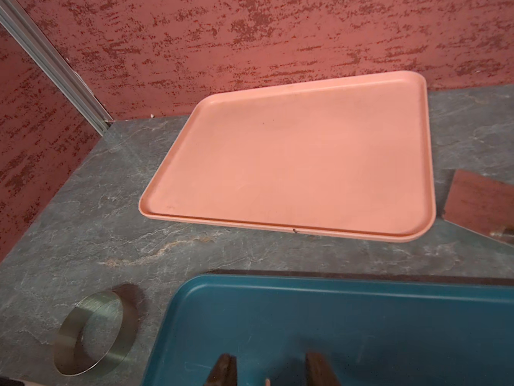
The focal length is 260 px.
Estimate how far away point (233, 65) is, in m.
0.440
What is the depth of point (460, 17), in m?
0.311
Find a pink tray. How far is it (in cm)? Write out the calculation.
Position in the image: (309, 158)
Edge pixels: (154, 175), (430, 154)
Size in the image = sqrt((430 - 154)**2 + (175 - 154)**2) = 277 px
Real size ~ 38.5 cm
Distance = focal length * real size / size in the image = 260 * 38.5 / 277 = 36.1 cm
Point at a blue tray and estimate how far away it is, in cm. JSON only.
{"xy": [470, 369], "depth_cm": 18.8}
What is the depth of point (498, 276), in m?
0.218
